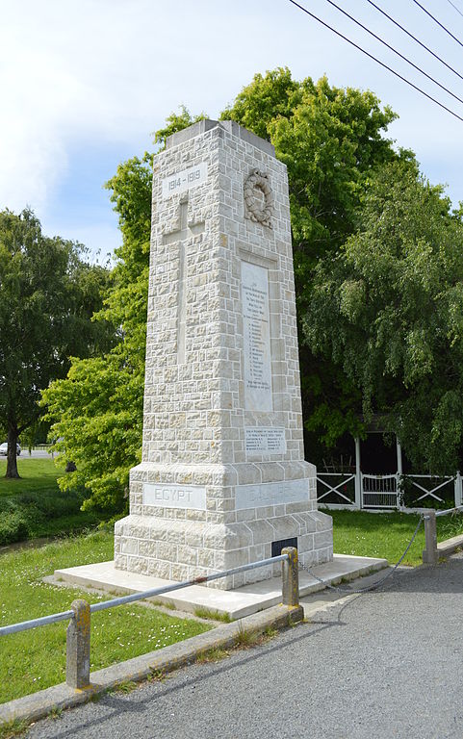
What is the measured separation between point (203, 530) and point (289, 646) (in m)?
2.66

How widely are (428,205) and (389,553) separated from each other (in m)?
8.68

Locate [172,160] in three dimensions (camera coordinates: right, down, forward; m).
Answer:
(-0.96, -3.42, 10.01)

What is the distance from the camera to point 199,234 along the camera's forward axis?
30.6ft

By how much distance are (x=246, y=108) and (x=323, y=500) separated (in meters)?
13.1

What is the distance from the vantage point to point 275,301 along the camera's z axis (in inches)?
389

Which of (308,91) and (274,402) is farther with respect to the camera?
(308,91)

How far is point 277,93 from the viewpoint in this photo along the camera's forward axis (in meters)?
20.0

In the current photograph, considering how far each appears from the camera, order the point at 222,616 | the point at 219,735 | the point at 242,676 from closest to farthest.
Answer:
the point at 219,735, the point at 242,676, the point at 222,616

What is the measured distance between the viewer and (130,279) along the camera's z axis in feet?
62.8

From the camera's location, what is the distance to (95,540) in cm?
1362

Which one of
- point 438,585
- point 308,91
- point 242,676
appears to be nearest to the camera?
point 242,676

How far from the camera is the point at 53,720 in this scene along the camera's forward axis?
175 inches

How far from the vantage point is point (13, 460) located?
3192cm

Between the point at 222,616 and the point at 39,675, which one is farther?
the point at 222,616

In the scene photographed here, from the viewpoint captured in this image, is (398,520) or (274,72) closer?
(398,520)

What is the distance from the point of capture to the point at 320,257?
18469 mm

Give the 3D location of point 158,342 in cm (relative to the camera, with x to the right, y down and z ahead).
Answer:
(-116, -43, 970)

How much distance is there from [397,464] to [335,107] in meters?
11.2

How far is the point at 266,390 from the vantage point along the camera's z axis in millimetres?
9492

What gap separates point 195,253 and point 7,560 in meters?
7.66

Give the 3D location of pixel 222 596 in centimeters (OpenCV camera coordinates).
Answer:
(-11, 286, 773)

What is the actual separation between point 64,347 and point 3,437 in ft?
35.7
